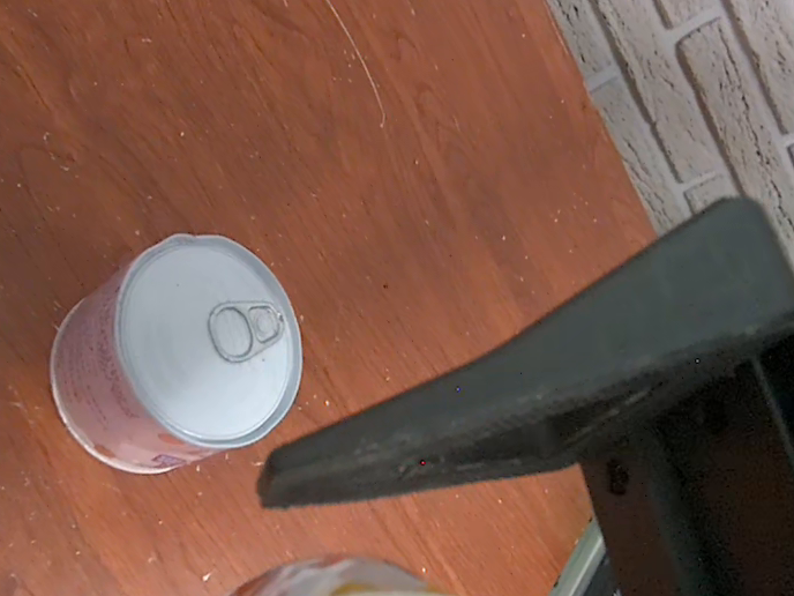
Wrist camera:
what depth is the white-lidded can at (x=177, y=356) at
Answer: It's 0.272 m away.
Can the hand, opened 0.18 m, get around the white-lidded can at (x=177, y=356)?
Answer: Yep
